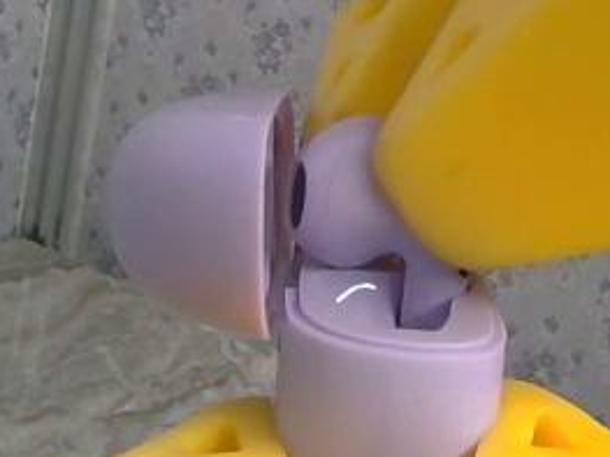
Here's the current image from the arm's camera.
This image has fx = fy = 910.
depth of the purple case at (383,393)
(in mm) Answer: Roughly 76 mm from the viewpoint.
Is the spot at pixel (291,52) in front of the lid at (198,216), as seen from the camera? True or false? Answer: False
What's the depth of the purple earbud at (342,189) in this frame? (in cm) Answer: Maybe 8.6 cm.
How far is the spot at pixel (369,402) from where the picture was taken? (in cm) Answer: Roughly 7.7 cm.
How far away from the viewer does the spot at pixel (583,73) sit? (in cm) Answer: It's 7.2 cm away.
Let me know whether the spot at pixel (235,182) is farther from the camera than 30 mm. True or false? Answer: True
